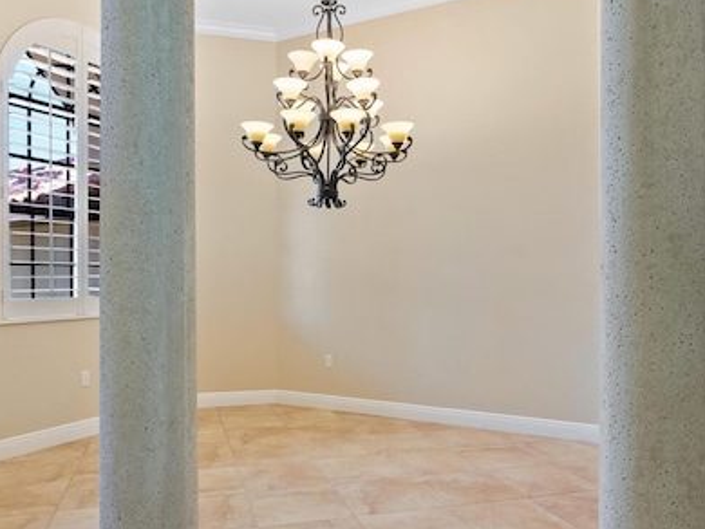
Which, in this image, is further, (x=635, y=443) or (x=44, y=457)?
(x=44, y=457)

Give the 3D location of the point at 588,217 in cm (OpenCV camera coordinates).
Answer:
(176, -35, 458)

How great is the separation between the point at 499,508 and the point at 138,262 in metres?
2.41

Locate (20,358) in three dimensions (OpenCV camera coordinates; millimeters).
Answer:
(-2348, 664, 4168)

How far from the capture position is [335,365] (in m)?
5.52

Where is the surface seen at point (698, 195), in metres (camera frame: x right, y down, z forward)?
(1.09, -0.22, 1.96)

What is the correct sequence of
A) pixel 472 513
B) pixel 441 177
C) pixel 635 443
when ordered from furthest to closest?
1. pixel 441 177
2. pixel 472 513
3. pixel 635 443

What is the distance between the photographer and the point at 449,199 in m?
5.07

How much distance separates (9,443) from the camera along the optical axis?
4.06 metres

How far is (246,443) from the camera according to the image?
4.49 metres

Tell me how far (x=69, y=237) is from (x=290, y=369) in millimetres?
2309

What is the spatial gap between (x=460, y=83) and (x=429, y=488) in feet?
10.5

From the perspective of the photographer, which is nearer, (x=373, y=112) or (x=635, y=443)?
(x=635, y=443)

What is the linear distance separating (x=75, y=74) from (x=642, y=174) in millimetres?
4163

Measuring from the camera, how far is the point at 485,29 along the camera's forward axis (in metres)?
4.96

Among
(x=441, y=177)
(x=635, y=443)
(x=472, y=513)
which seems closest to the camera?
(x=635, y=443)

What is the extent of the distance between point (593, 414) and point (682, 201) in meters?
3.02

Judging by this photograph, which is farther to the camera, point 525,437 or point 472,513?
point 525,437

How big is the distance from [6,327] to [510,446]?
3.69m

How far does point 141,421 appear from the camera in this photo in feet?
6.64

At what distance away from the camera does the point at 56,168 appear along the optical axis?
442 centimetres

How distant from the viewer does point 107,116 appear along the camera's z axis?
204 cm

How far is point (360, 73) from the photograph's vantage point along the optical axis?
12.5 ft
